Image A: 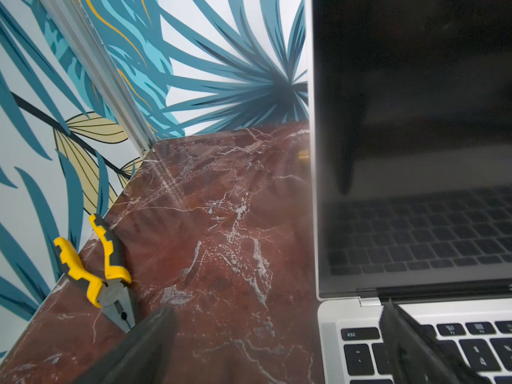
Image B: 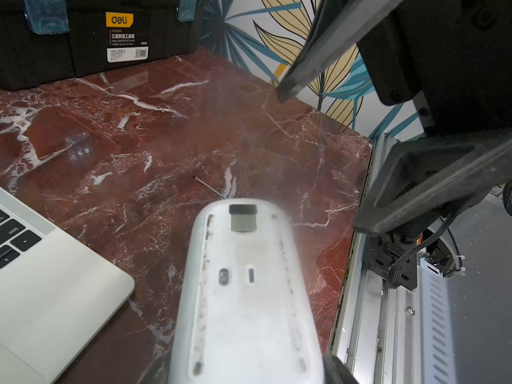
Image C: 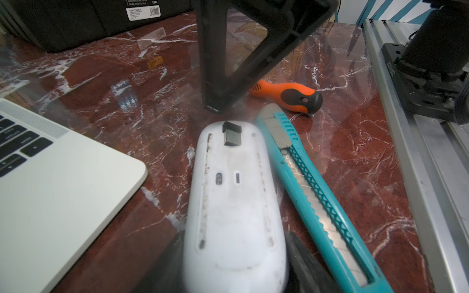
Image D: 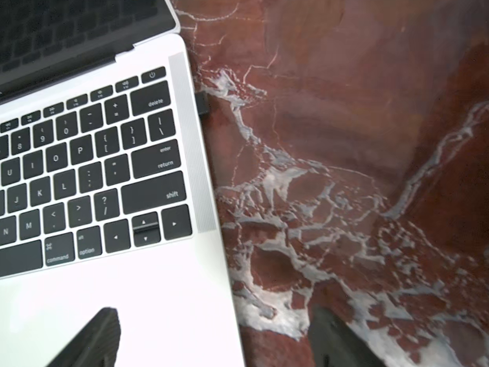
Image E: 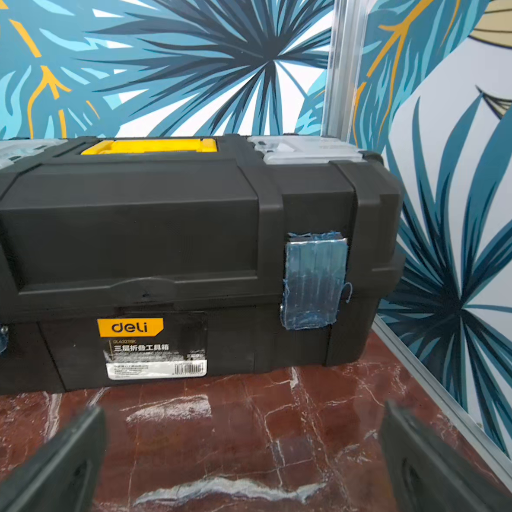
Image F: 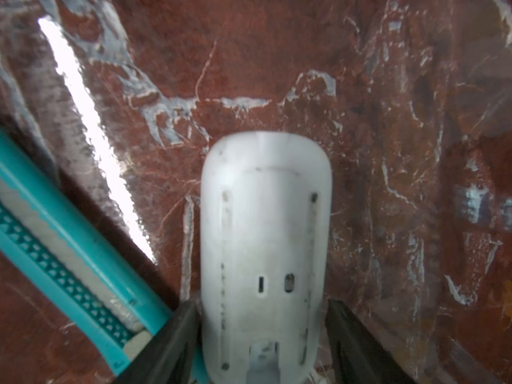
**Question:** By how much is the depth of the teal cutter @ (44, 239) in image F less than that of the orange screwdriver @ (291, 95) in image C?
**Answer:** 89 mm

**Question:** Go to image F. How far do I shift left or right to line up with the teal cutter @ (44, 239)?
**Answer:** left: 85 mm

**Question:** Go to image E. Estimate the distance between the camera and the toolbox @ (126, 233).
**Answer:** approx. 199 mm

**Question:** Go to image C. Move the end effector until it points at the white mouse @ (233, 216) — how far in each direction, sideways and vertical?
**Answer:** left: 0 mm, up: 18 mm

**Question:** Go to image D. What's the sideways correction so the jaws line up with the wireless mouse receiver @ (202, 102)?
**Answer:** left: 8 mm

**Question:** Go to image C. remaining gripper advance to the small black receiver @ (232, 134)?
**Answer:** approx. 50 mm

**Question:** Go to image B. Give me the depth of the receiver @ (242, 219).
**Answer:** approx. 129 mm

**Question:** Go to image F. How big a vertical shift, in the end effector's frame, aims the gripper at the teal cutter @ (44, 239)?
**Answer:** up: 34 mm

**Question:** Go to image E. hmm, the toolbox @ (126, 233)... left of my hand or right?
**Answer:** left

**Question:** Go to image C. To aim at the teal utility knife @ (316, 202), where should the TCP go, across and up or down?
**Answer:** right: 56 mm, up: 6 mm

